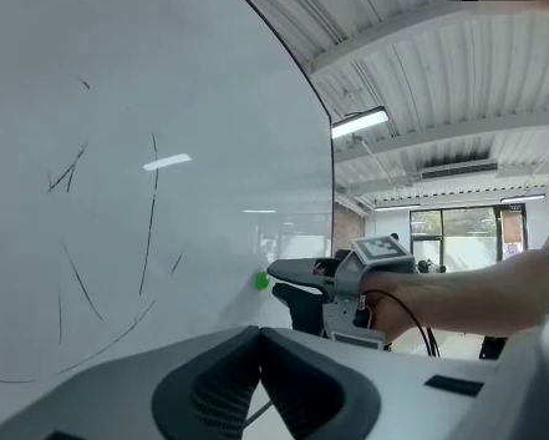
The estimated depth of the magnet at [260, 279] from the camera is 30.2 cm.
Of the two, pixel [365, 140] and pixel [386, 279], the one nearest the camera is pixel [386, 279].
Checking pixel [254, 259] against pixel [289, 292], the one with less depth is pixel [289, 292].
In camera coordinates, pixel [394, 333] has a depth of 17.4 cm.
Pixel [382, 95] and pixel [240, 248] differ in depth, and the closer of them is pixel [240, 248].
